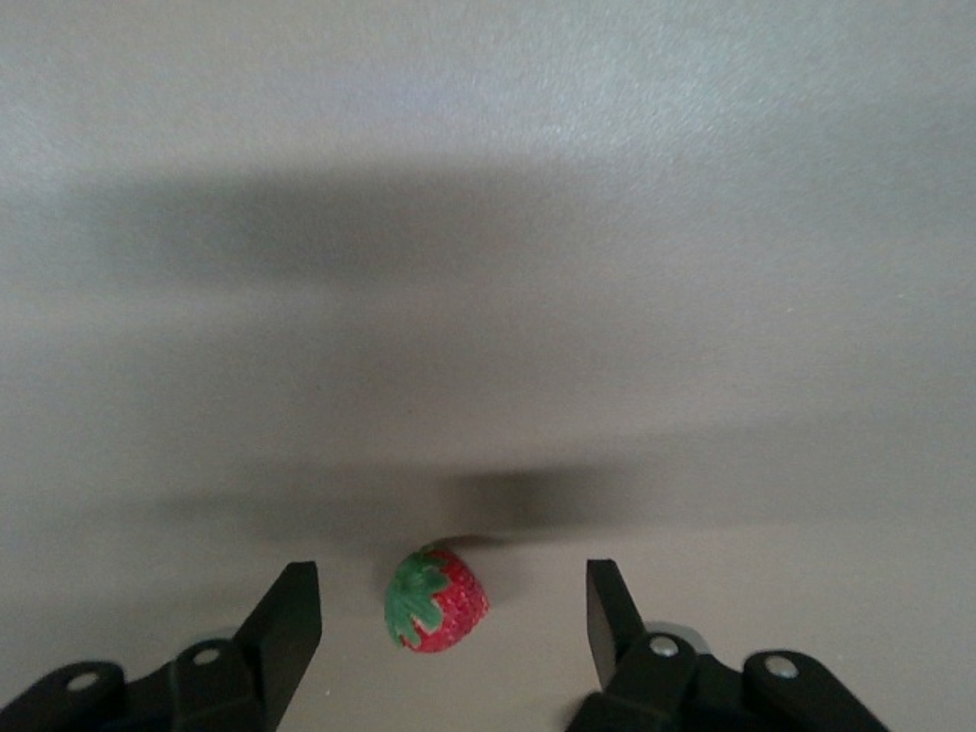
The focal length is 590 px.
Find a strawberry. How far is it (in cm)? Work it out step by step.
Pixel: (435, 598)
Edge pixels: (393, 639), (467, 566)
Apparent span = sqrt((467 - 393)**2 + (639 - 566)**2) = 104 px
Real span ~ 3.2 cm
Depth = focal length * real span / apparent span = 590 * 3.2 / 104 = 18.2 cm
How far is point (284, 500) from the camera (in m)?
0.194
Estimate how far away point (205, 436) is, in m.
0.186
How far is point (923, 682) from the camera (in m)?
0.218
